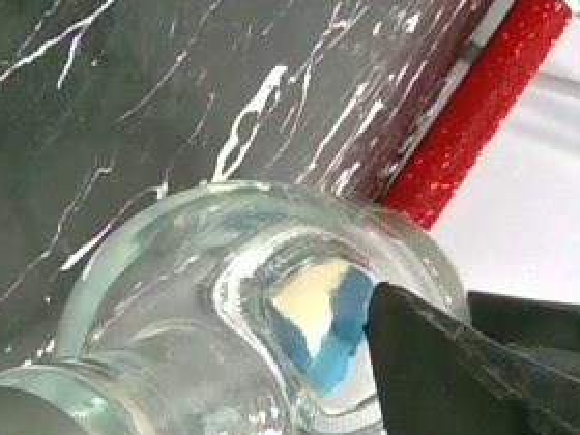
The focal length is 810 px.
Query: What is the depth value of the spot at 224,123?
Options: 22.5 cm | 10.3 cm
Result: 22.5 cm
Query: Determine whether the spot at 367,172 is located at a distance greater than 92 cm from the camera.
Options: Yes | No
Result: No
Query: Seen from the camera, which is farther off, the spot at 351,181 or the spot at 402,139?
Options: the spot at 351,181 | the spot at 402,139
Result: the spot at 402,139
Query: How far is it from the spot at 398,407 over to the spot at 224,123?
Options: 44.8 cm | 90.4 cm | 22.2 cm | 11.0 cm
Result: 11.0 cm
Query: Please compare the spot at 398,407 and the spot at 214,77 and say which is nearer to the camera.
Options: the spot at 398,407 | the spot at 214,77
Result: the spot at 398,407
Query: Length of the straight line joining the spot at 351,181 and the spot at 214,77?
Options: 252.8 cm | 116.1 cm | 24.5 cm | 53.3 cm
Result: 24.5 cm
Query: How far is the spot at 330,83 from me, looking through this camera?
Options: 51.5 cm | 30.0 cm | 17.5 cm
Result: 30.0 cm
